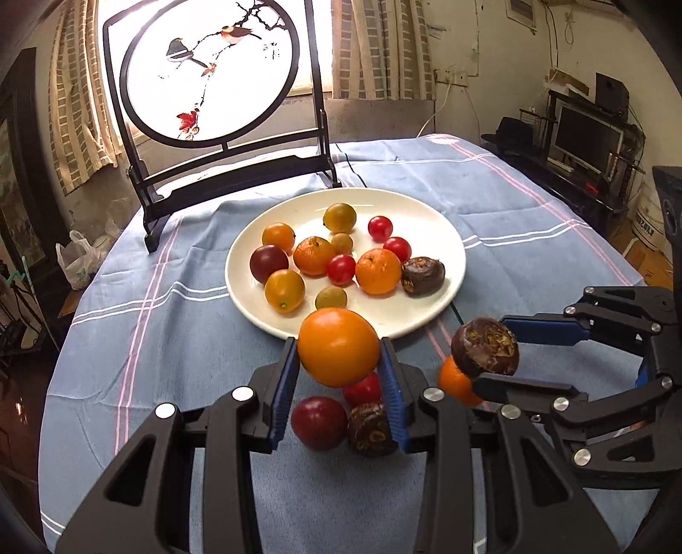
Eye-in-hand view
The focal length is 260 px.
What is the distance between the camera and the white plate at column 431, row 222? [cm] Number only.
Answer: 30.3
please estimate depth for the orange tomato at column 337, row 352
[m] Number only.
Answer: 0.100
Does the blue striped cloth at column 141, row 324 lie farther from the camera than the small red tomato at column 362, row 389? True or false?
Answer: True.
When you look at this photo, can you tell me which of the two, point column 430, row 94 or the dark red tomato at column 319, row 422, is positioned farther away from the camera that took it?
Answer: point column 430, row 94
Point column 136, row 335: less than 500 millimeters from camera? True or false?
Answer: True.
